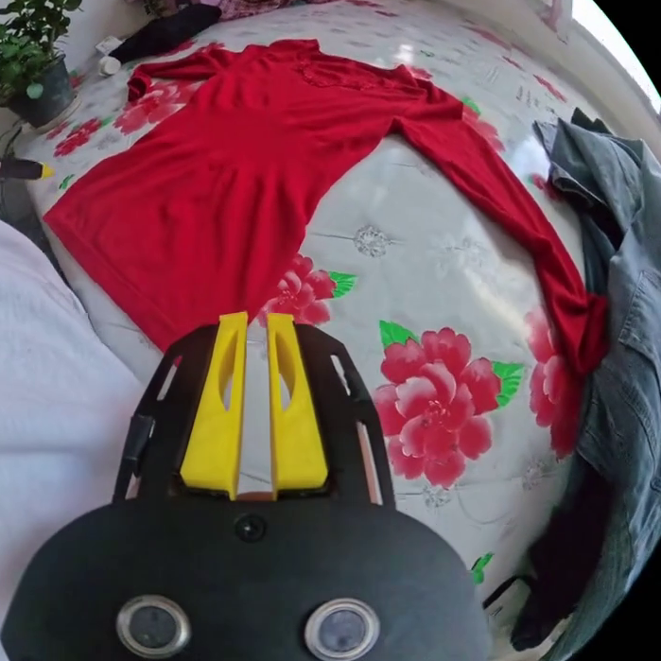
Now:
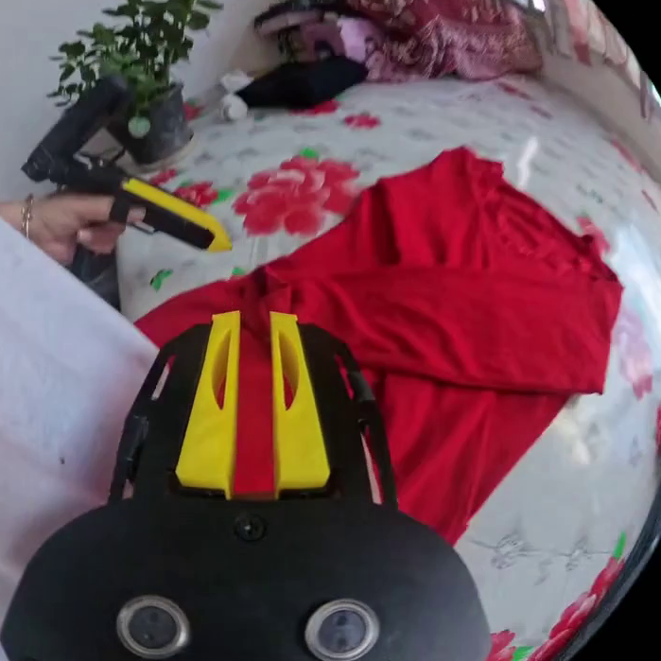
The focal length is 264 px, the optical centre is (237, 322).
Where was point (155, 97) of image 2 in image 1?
[44, 67]
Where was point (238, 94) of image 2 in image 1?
[112, 54]
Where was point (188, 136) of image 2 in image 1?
[74, 95]
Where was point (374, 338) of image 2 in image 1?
[206, 148]
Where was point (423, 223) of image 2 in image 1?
[241, 90]
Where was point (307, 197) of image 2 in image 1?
[164, 102]
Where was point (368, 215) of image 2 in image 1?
[202, 96]
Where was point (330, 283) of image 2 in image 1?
[176, 134]
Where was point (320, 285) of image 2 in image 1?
[170, 137]
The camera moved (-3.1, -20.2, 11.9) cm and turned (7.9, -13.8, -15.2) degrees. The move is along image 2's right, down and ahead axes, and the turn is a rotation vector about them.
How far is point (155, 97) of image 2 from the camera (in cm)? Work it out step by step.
In image 1: (44, 67)
Lens distortion: too large to triangulate
Depth ≈ 40.2 cm
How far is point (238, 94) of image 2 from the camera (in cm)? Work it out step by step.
In image 1: (112, 54)
Lens distortion: too large to triangulate
Depth ≈ 63.0 cm
